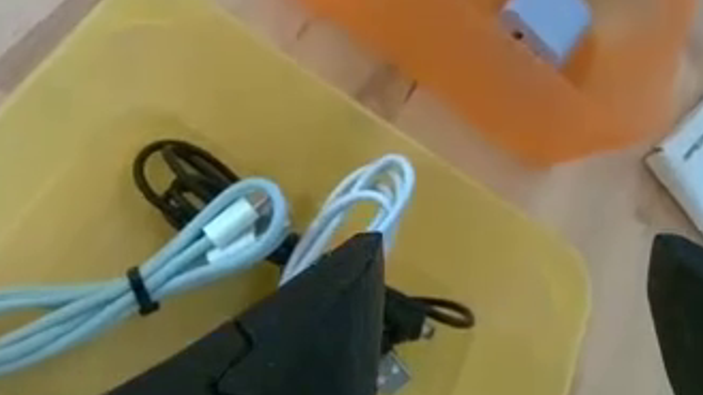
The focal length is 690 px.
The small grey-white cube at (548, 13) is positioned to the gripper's right.
